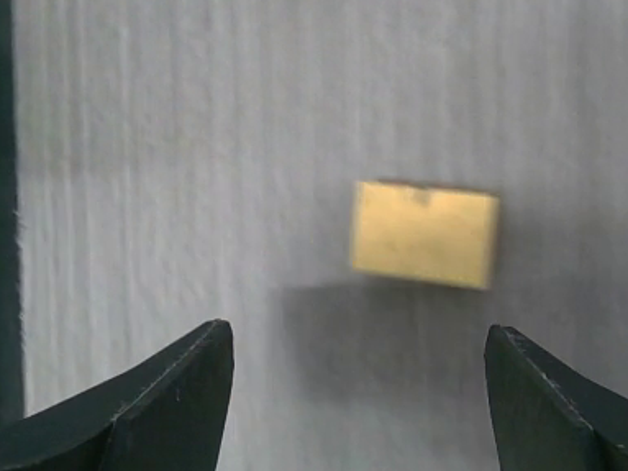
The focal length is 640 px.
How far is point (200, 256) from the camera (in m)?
0.179
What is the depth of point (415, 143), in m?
0.162
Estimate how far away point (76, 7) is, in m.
0.183
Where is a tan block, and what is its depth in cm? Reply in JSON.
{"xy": [433, 235], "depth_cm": 15.1}
